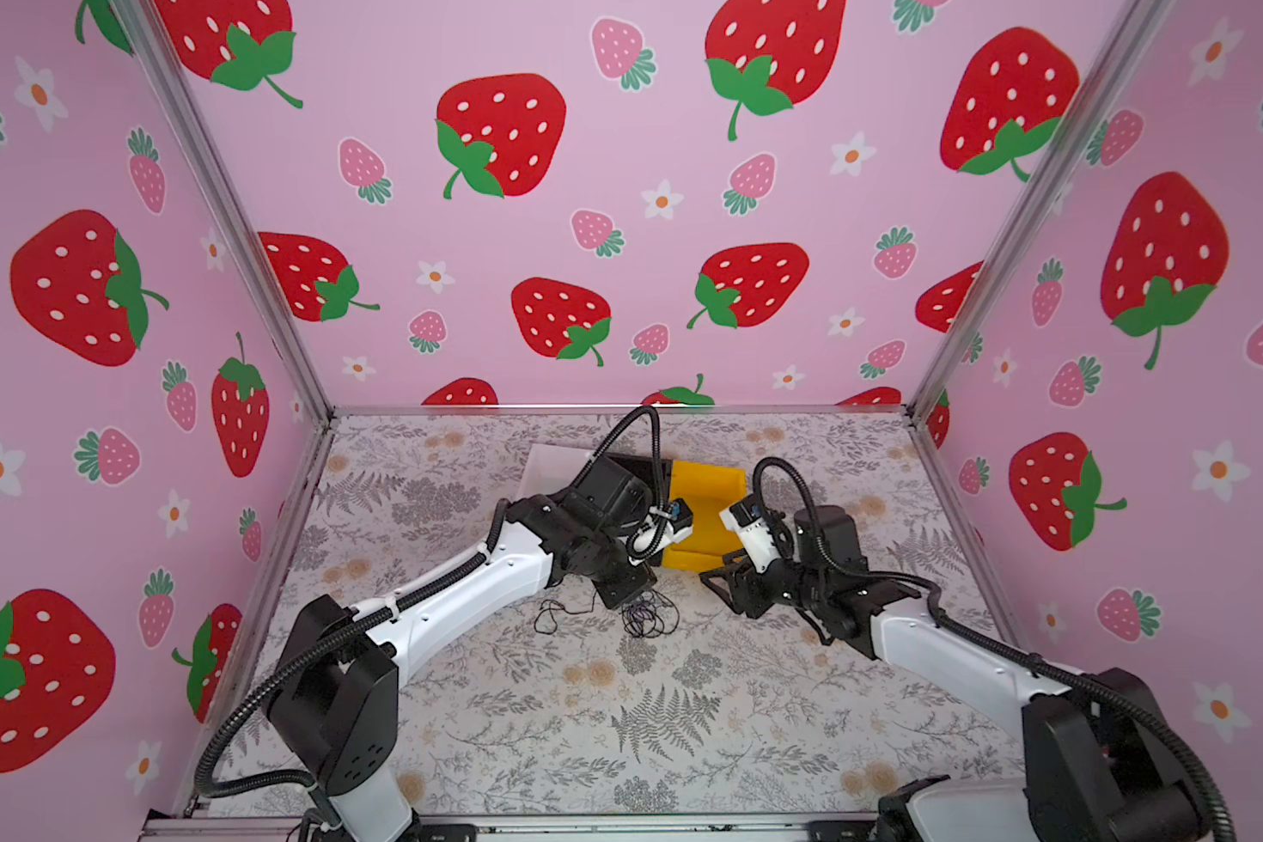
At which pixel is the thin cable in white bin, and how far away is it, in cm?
(545, 622), 95.3 cm
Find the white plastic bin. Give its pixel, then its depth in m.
(552, 465), 1.084 m
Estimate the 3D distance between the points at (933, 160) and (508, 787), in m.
1.059
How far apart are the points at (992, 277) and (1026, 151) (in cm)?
18.9
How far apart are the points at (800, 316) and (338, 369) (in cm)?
85.8
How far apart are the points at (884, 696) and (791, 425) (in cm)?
52.9
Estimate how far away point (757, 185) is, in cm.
93.7
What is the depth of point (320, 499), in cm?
110.3
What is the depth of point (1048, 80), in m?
0.830
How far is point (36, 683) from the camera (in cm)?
62.5
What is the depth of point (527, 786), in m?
0.812
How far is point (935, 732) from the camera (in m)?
0.847
